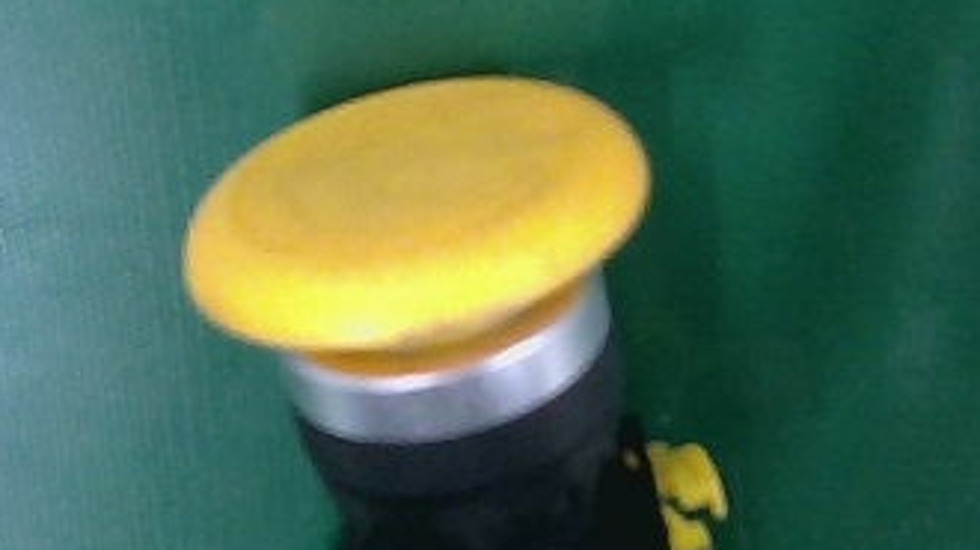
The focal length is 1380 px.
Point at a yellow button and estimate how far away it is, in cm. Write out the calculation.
Location: (408, 218)
Endpoints: (189, 275), (644, 161)
Apparent size = sqrt((644 - 189)^2 + (275 - 161)^2) = 469 px
Actual size ≈ 4.1 cm
Depth = focal length * actual size / apparent size = 1380 * 4.1 / 469 = 12.1 cm
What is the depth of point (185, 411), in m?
0.148
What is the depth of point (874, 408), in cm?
14.4
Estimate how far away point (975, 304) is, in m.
0.139
